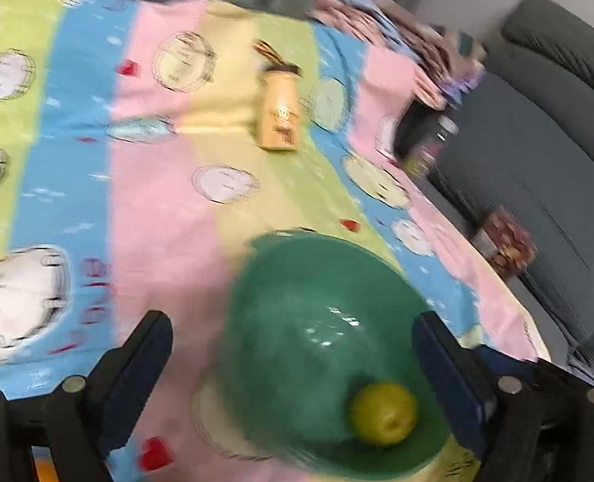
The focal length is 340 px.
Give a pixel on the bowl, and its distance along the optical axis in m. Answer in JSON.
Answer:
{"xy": [295, 305], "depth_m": 0.317}

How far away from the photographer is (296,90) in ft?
1.673

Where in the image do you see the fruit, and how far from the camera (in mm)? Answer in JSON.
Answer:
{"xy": [383, 415], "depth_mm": 237}

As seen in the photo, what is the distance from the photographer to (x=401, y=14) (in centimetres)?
70.1

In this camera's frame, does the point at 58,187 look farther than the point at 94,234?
Yes

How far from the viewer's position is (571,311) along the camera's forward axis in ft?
1.794

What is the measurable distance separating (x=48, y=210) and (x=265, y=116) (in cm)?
35.1

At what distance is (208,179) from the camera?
0.422 metres

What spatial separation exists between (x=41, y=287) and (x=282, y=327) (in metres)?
0.227

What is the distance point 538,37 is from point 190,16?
0.927 metres

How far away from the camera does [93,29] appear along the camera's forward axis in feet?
1.161

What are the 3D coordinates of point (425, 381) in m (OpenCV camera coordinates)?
(0.118, 0.131, 0.276)

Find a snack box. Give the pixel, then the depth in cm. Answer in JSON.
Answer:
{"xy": [504, 244], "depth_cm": 58.1}

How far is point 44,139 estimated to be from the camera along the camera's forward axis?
1.199 feet

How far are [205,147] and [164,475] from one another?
0.426 m

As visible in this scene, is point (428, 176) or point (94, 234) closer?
point (94, 234)

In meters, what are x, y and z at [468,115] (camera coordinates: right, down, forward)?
(0.418, -0.299, 0.701)

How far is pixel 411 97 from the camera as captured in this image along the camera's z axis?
65.9 cm

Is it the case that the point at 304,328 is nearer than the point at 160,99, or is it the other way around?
the point at 304,328

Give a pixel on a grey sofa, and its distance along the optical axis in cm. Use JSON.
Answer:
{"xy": [570, 173], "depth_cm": 59.3}

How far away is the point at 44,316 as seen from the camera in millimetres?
227
